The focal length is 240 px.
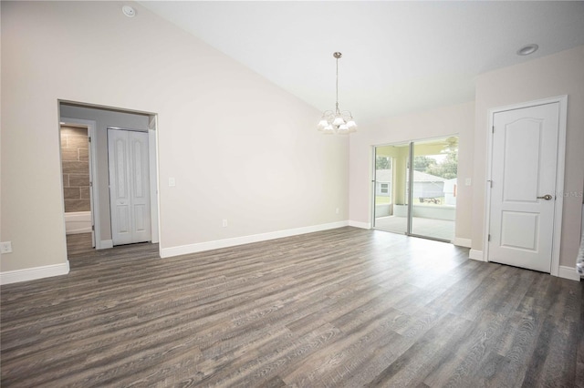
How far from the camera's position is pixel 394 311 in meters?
2.28

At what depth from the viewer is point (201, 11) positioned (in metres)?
3.50

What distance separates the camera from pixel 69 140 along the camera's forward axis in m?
6.02

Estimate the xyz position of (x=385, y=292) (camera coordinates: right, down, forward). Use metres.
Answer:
(1.05, 1.11, 2.66)

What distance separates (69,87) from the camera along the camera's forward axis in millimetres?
3160

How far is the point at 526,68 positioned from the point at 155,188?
6.36 m

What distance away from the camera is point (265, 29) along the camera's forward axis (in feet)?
11.9

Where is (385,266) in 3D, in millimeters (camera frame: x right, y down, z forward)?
(1367, 1060, 3473)

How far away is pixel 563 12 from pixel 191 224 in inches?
217

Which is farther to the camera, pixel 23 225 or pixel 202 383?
pixel 23 225

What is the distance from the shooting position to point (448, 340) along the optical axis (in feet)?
6.16

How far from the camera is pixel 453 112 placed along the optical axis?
15.2 ft

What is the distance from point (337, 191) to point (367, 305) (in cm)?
417

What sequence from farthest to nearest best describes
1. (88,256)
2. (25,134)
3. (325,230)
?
1. (325,230)
2. (88,256)
3. (25,134)

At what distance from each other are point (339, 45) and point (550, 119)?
3.01 meters

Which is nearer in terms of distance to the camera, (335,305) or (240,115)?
(335,305)

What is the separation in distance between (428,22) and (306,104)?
3013mm

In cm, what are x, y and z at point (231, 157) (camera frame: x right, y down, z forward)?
(-115, -70, 452)

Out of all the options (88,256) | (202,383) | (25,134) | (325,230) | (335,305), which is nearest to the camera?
(202,383)

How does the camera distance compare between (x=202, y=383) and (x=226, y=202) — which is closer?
(x=202, y=383)

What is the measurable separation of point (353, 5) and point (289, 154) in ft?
9.70

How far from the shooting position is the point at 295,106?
17.8 feet

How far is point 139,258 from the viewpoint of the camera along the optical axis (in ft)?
12.9
